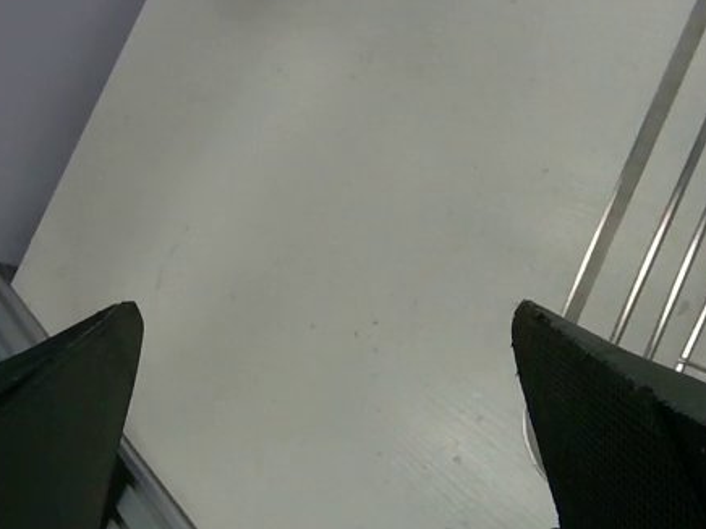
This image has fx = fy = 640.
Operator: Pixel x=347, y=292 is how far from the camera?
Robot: Measured from the camera, pixel x=347, y=292 is 416 mm away.
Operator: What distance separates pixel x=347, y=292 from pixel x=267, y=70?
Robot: distance from pixel x=347, y=292 to pixel x=267, y=70 is roughly 222 mm
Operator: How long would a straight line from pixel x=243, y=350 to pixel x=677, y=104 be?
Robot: A straight line from pixel x=243, y=350 to pixel x=677, y=104 would be 314 mm long.
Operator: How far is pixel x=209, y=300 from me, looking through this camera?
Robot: Along the camera's viewing axis, pixel x=209, y=300 is 496 mm out.
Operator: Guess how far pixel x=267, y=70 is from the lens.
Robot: Seen from the camera, pixel x=267, y=70 lies at a depth of 525 mm.
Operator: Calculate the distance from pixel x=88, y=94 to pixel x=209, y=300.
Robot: From pixel x=88, y=94 to pixel x=209, y=300 it is 392 mm.
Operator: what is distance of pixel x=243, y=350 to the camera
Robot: The depth of pixel x=243, y=350 is 461 mm.
